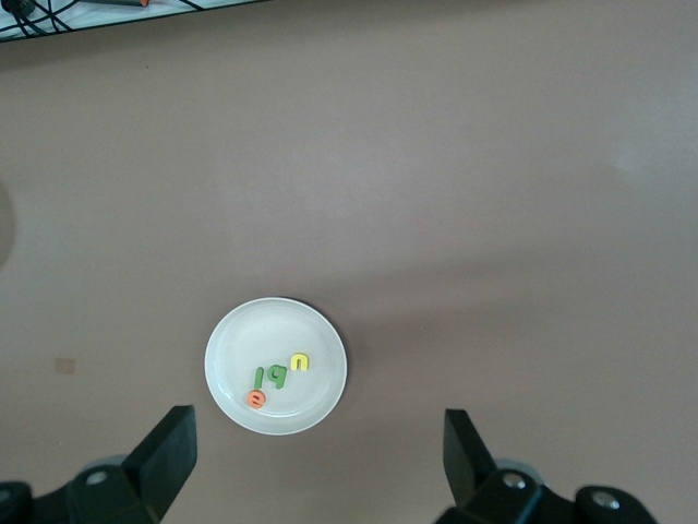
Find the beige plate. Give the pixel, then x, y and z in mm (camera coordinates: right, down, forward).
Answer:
(317, 403), at (-48, 199, 601)

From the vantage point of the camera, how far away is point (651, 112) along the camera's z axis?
56.3cm

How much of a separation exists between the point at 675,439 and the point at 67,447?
2.955 feet

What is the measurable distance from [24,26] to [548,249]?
2.559ft

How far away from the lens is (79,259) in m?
0.602

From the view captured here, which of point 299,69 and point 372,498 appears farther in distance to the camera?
point 372,498

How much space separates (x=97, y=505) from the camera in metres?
0.096

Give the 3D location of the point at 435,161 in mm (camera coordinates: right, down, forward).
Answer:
(115, -140, 577)

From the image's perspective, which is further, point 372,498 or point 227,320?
point 372,498

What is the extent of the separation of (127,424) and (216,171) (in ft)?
1.307

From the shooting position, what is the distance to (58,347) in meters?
0.616

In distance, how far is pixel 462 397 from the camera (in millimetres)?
607

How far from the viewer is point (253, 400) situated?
23.86 inches

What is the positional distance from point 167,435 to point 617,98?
2.166 ft

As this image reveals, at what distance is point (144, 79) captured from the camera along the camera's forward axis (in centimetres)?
57.5

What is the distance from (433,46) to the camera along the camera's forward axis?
0.562 meters

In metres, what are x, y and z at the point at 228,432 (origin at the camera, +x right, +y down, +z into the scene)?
(-0.183, 0.251, 0.623)
